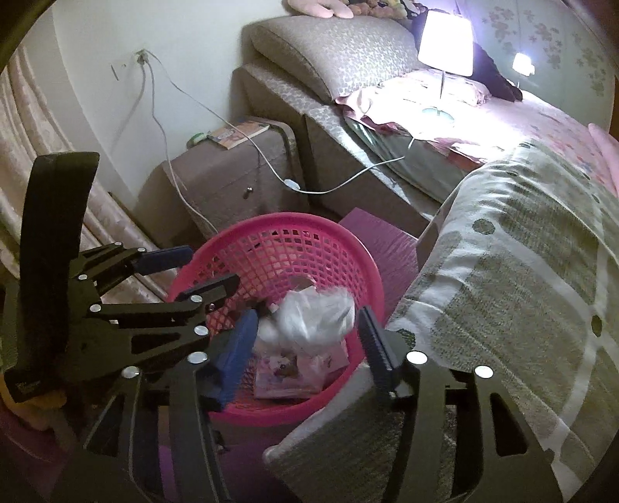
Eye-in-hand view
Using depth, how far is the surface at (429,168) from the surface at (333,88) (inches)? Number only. 17.3
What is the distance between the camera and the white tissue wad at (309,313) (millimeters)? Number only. 243
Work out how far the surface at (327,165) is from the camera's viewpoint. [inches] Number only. 31.4
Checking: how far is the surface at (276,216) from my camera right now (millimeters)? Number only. 255
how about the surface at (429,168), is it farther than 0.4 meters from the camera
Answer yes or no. Yes
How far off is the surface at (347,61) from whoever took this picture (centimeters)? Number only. 67.3
